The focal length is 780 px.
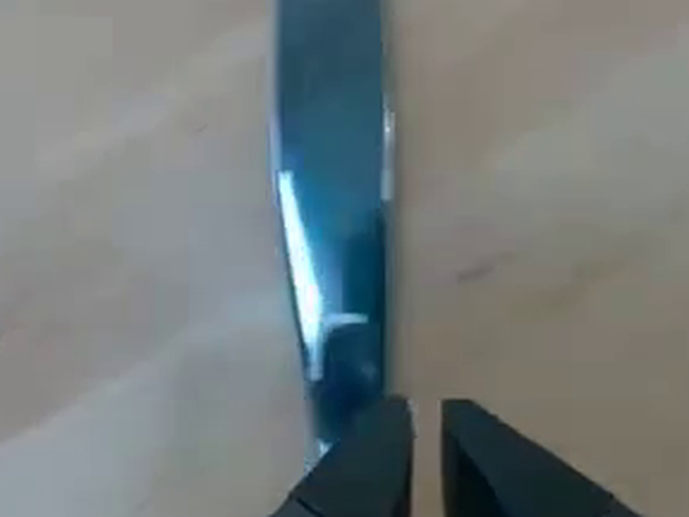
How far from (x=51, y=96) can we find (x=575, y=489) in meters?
0.132

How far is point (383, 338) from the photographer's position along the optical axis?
0.479ft

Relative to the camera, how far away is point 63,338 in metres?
0.159

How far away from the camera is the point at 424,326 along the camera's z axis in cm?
15.1

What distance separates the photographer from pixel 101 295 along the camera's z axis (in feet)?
0.520

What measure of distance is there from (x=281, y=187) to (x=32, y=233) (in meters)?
0.056

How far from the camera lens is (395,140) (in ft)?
0.500

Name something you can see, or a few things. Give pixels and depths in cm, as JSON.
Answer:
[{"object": "knife", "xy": [331, 128], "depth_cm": 14.5}]

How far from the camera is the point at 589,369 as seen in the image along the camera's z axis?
5.80 inches

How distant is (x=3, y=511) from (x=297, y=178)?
0.306ft

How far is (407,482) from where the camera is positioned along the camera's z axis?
0.261ft

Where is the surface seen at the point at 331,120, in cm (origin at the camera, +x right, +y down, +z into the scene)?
(-0.2, -2.5, 14.5)

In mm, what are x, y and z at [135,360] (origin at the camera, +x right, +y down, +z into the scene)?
(-43, 21, 157)

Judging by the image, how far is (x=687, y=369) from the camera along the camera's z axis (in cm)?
14.5
